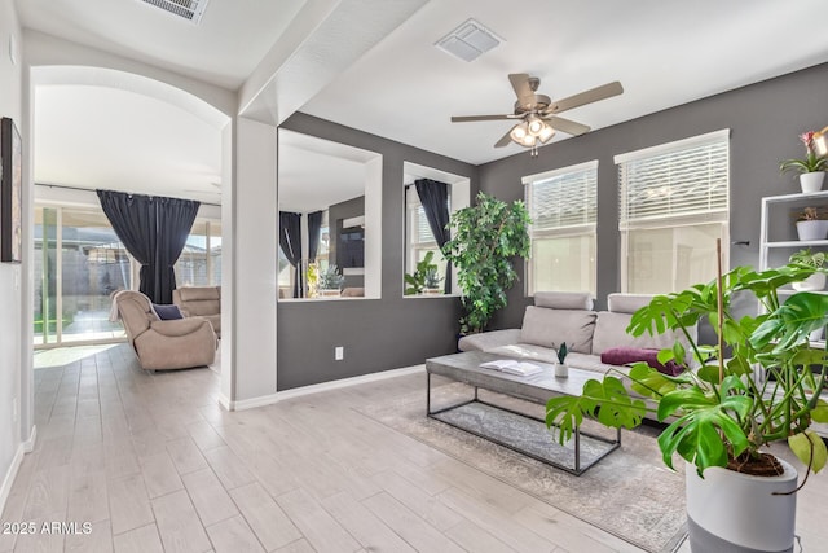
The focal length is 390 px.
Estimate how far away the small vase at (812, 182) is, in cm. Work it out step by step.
Edge pixels: (799, 178), (824, 178)
True size ≈ 17.8 cm
Size in the image = 824 − 799 = 25 px
Depth = focal length × true size / size in the image = 390 × 17.8 / 25 = 277.7 cm
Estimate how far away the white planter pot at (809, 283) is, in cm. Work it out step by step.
Edge pixels: (793, 282), (827, 281)
True size ≈ 24.0 cm
Size in the image = √((827 − 793)² + (282 − 281)²) = 34 px
Depth = focal length × true size / size in the image = 390 × 24.0 / 34 = 275.3 cm
